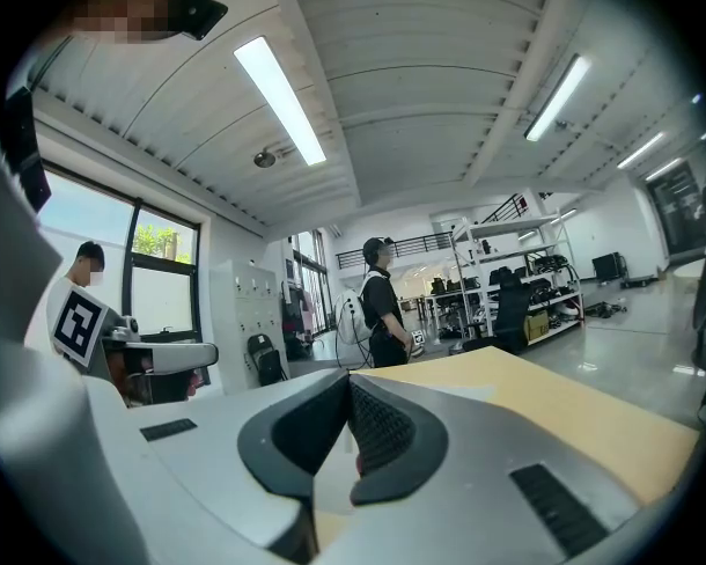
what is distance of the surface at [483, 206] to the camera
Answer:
5.44 metres.
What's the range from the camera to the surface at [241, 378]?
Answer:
1.57 metres.
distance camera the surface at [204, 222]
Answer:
1.93 metres.
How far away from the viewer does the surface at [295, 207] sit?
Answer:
2.71 metres.
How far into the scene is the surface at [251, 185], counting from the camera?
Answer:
1.95 metres.
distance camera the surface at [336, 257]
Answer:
5.21 metres.
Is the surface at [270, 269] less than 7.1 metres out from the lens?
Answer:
Yes.
